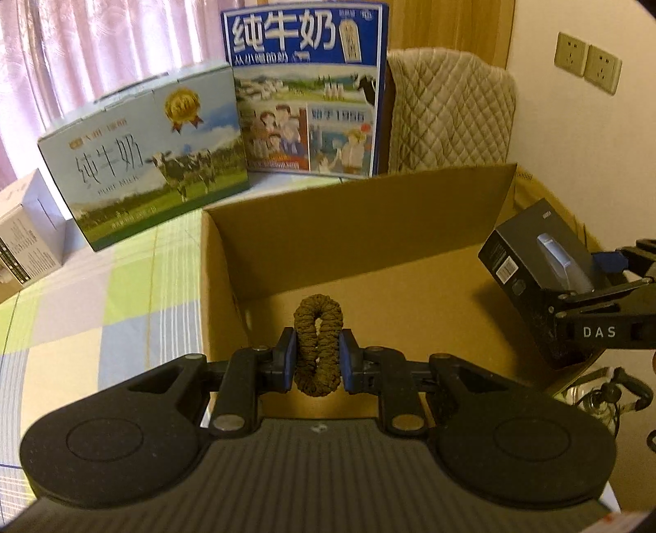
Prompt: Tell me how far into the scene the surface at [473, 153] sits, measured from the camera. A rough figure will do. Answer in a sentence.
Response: The surface at [473, 153] appears at a camera distance of 63 centimeters.

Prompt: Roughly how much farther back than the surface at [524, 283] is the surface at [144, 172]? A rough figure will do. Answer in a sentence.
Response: How much farther the surface at [144, 172] is than the surface at [524, 283] from the camera: 16 centimeters.

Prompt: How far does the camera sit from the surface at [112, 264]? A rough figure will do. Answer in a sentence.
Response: From the viewpoint of this photo, the surface at [112, 264] is 36 centimeters away.

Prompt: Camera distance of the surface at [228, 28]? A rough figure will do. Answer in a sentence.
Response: The image puts the surface at [228, 28] at a depth of 31 centimeters.

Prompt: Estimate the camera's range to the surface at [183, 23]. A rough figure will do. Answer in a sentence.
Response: From the viewpoint of this photo, the surface at [183, 23] is 81 centimeters away.

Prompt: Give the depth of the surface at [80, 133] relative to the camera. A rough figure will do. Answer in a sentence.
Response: The surface at [80, 133] lies at roughly 26 centimeters from the camera.

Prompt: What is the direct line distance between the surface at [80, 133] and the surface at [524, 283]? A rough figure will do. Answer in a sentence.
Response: The straight-line distance between the surface at [80, 133] and the surface at [524, 283] is 47 centimeters.

